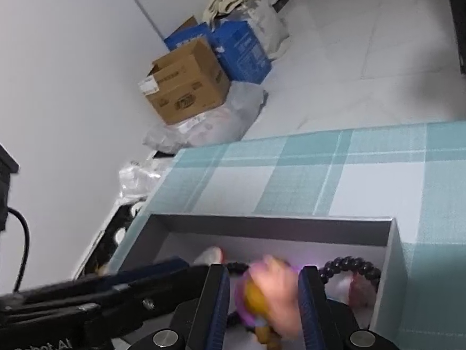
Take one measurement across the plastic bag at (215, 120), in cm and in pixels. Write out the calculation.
Physical size: about 44.8 cm
Edge pixels: (163, 151), (265, 93)
Apparent size = sqrt((265 - 163)^2 + (151 - 93)^2) = 117 px
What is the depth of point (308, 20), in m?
1.74
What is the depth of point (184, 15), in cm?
137.3
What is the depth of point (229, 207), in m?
0.31
